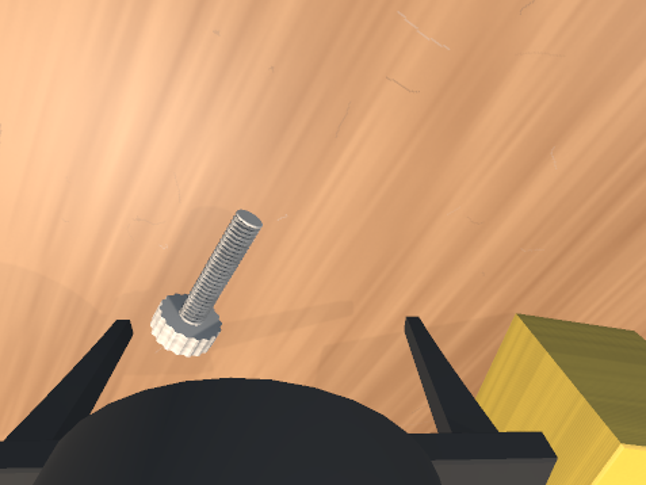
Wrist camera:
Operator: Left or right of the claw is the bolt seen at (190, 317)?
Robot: left
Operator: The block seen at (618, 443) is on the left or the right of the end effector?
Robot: right
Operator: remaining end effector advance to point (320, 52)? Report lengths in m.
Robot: 0.016
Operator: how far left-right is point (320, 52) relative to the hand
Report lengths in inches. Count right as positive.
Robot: +0.6
